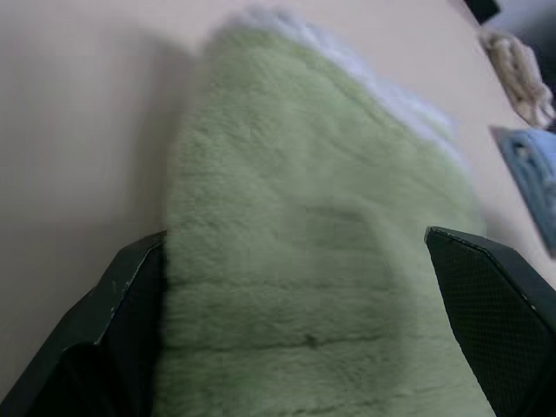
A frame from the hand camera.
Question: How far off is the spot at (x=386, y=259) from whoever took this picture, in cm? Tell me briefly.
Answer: 11.4 cm, roughly.

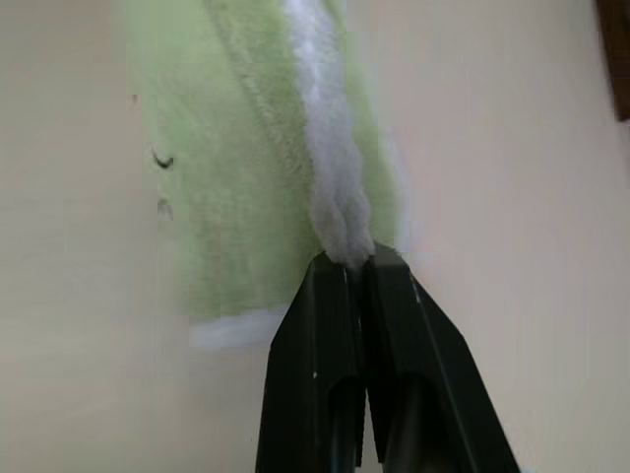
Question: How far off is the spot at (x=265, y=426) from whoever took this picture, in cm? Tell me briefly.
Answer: 5.7 cm, roughly.

